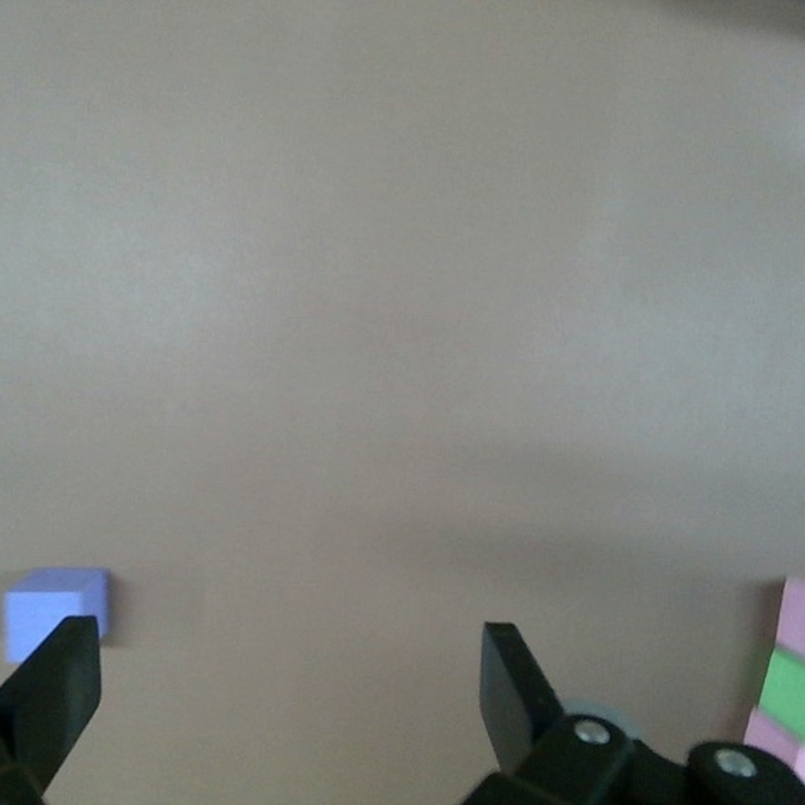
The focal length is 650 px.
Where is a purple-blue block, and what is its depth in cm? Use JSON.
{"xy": [52, 594], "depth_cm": 51.9}
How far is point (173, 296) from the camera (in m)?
0.56
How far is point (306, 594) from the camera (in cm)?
57.9
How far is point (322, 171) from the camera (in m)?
0.55
